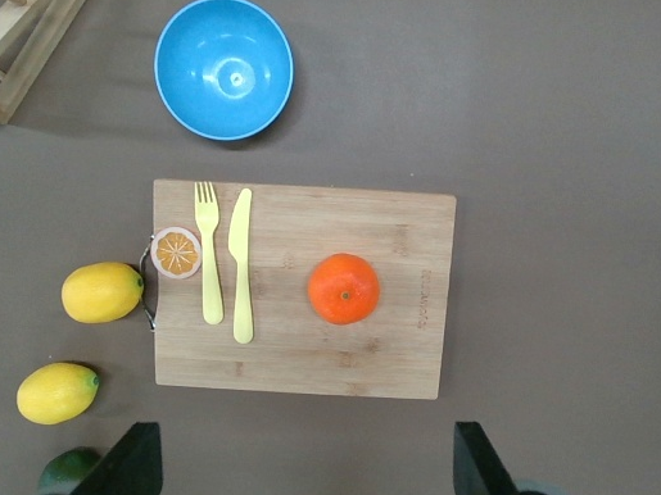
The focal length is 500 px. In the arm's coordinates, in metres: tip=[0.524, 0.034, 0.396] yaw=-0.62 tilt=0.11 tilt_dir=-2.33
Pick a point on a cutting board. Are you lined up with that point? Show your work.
Cutting board: pixel (304, 287)
Going straight down, the gripper lands at: (336, 233)
Error right in the image ≈ -0.037 m
Error up in the image ≈ -0.061 m
Image right, in the arm's axes = (cos(yaw), sin(yaw)) = (cos(-0.62), sin(-0.62)) = (0.814, -0.581)
Image up, in the arm's axes = (-sin(yaw), cos(yaw)) = (0.581, 0.814)
Move = error right × image right + error up × image up = -0.037 × (0.814, -0.581) + (-0.061) × (0.581, 0.814) = (-0.066, -0.028) m
New position = tip + move = (0.524, 0.034) + (-0.066, -0.028) = (0.458, 0.006) m
Distance to move = √((-0.066)² + (-0.028)²) = 0.072 m
Lined up (within 0.02 m)? 0.072 ≥ 0.02, so no
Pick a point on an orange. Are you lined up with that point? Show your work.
Orange: pixel (344, 287)
Going straight down, the gripper lands at: (336, 233)
Error right in the image ≈ 0.008 m
Error up in the image ≈ -0.044 m
Image right, in the arm's axes = (cos(yaw), sin(yaw)) = (cos(-0.62), sin(-0.62)) = (0.814, -0.581)
Image up, in the arm's axes = (-sin(yaw), cos(yaw)) = (0.581, 0.814)
Move = error right × image right + error up × image up = 0.008 × (0.814, -0.581) + (-0.044) × (0.581, 0.814) = (-0.019, -0.040) m
New position = tip + move = (0.524, 0.034) + (-0.019, -0.040) = (0.505, -0.006) m
Distance to move = √((-0.019)² + (-0.040)²) = 0.044 m
Lined up (within 0.02 m)? 0.044 ≥ 0.02, so no
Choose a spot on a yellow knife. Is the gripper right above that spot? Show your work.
Yellow knife: pixel (241, 264)
Going straight down, the gripper lands at: (336, 233)
Error right in the image ≈ -0.105 m
Error up in the image ≈ -0.032 m
Image right, in the arm's axes = (cos(yaw), sin(yaw)) = (cos(-0.62), sin(-0.62)) = (0.814, -0.581)
Image up, in the arm's axes = (-sin(yaw), cos(yaw)) = (0.581, 0.814)
Move = error right × image right + error up × image up = -0.105 × (0.814, -0.581) + (-0.032) × (0.581, 0.814) = (-0.104, 0.035) m
New position = tip + move = (0.524, 0.034) + (-0.104, 0.035) = (0.420, 0.069) m
Distance to move = √((-0.104)² + 0.035²) = 0.110 m
Lined up (within 0.02 m)? 0.110 ≥ 0.02, so no
